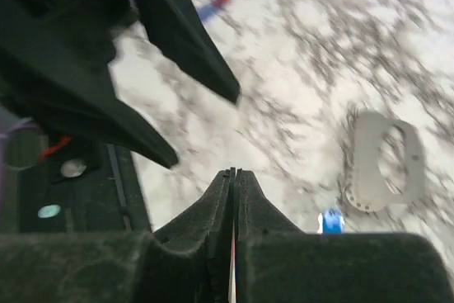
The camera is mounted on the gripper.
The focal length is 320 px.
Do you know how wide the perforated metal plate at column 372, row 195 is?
0.081 m

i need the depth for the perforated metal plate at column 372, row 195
0.366 m

